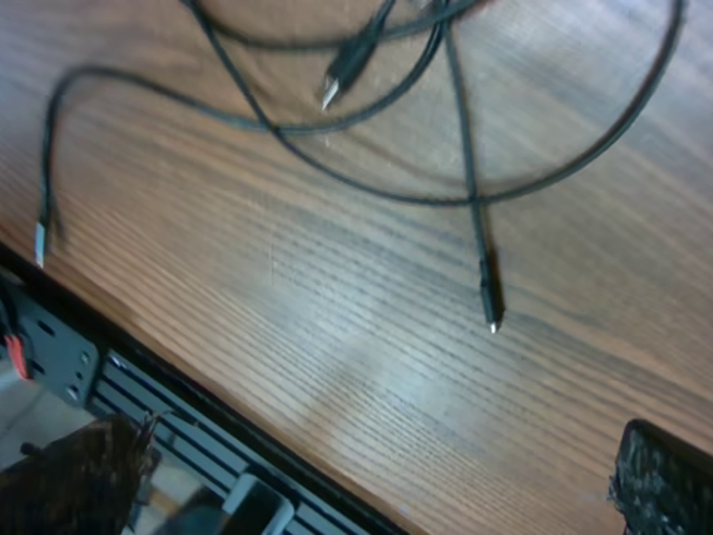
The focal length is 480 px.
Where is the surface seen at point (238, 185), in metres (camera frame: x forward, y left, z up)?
(0.293, 0.070, 0.049)

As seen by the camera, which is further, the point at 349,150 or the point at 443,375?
the point at 443,375

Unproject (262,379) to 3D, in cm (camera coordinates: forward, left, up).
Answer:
(33.8, 6.5, -7.8)

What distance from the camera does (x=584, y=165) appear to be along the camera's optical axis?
0.221 metres

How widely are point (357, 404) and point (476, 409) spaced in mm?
77

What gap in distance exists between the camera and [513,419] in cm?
27.9

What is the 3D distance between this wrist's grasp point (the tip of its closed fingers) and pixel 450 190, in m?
0.176

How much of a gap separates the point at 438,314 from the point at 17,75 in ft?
1.026

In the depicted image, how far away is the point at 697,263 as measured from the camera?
0.713 feet

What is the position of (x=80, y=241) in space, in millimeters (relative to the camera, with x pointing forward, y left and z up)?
(355, 196, 19)

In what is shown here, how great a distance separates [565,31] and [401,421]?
23.5cm

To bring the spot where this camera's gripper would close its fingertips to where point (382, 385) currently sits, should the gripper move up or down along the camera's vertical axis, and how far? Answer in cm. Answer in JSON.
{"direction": "down", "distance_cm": 4.0}

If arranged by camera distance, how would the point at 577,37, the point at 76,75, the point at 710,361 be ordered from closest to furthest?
the point at 577,37, the point at 710,361, the point at 76,75

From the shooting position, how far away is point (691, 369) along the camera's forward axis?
234 millimetres

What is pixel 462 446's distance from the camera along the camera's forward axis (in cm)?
29.8

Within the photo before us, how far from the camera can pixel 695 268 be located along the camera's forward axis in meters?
0.218

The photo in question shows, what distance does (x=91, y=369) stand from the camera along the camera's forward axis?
1.196ft

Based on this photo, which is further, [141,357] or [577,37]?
[141,357]

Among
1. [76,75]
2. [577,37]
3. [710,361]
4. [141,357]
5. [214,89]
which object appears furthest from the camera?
[141,357]

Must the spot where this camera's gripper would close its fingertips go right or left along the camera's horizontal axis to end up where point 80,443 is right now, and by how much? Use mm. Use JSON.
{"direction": "left", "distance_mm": 50}

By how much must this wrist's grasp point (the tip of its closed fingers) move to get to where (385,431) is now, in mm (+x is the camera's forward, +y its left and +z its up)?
(220, -14, -73)

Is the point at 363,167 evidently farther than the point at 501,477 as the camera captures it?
No

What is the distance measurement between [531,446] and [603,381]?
6.1 cm

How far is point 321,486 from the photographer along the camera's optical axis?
1.135 feet

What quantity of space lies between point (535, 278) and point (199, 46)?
223 millimetres

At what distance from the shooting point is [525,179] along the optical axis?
233 millimetres

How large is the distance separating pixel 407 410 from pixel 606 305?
0.443ft
